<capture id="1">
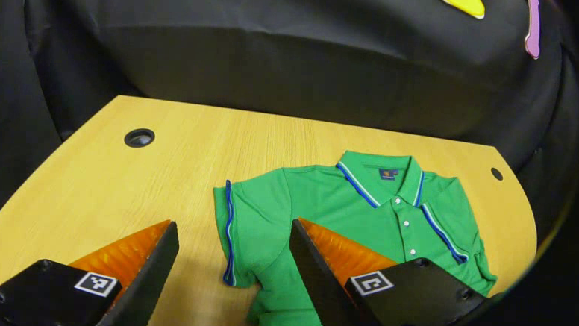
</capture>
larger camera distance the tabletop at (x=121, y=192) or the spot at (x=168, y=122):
The spot at (x=168, y=122)
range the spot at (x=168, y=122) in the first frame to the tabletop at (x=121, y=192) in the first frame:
19.2 centimetres
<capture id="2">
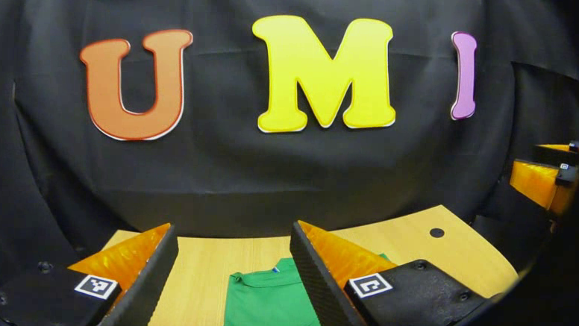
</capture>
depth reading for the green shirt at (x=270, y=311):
40.0 centimetres
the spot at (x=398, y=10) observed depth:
47.3 centimetres
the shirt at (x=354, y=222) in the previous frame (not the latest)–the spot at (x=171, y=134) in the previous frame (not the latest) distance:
32.1 centimetres
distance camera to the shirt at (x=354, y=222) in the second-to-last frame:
29.4 centimetres
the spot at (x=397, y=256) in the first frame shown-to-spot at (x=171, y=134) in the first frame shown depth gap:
10.8 centimetres
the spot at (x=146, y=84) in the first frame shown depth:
41.4 centimetres
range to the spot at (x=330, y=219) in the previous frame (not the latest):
29.3 centimetres
